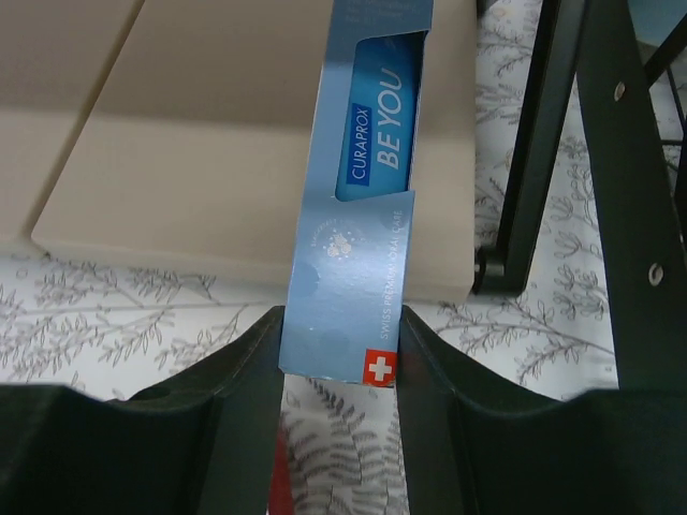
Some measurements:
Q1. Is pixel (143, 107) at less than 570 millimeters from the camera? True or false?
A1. true

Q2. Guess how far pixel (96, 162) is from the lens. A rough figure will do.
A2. roughly 237 millimeters

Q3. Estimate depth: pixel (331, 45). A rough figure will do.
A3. roughly 149 millimeters

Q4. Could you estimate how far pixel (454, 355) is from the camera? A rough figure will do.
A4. roughly 96 millimeters

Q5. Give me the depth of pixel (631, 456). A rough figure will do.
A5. roughly 30 millimeters

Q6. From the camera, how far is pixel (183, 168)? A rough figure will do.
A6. roughly 233 millimeters

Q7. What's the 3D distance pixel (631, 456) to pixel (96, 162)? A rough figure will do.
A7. roughly 272 millimeters

